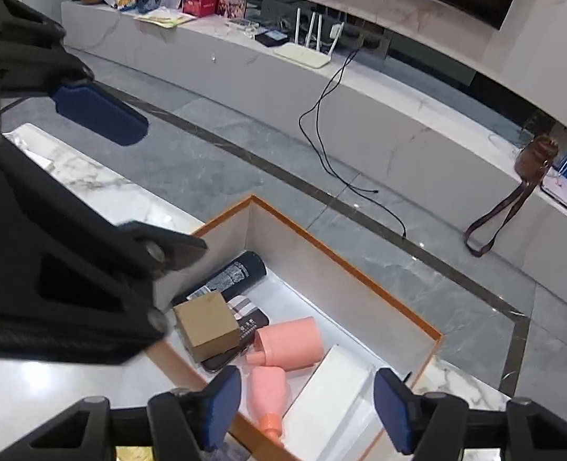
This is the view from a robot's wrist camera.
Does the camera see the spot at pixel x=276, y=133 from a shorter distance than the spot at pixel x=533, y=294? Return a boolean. False
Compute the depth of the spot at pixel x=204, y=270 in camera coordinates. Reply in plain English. The scene depth at the spot at pixel x=204, y=270 is 498 mm.
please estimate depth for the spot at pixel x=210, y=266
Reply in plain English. Measured from the camera, the spot at pixel x=210, y=266 is 508 mm away.
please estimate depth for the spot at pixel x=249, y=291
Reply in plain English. Looking through the camera, the spot at pixel x=249, y=291 is about 527 mm away.
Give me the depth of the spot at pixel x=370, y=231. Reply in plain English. The range from the camera to the spot at pixel x=370, y=231 is 1228 mm.
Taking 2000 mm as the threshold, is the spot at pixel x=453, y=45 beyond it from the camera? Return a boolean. False
